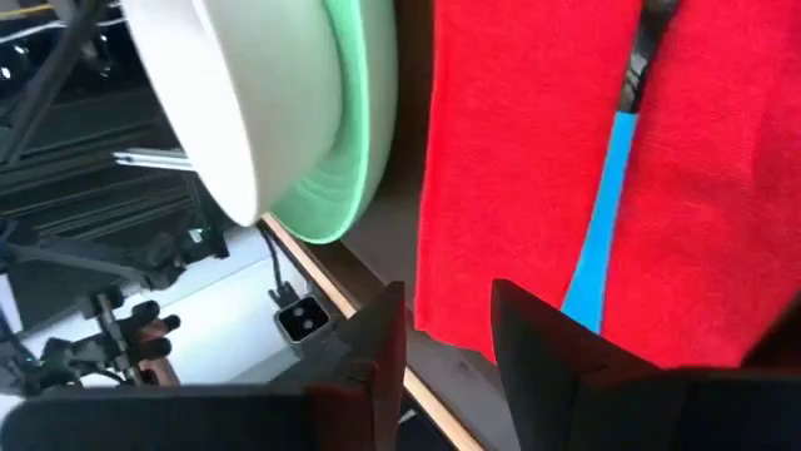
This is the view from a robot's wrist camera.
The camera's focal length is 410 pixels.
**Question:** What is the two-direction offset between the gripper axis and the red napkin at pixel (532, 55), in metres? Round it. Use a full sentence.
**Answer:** Along its own axes, the gripper should go toward the red napkin by 0.03 m to the right and 0.06 m up.

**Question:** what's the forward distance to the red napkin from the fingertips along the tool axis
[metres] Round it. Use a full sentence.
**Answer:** Moving straight along its axis, the tool tip reaches the level of the red napkin after 0.03 m.

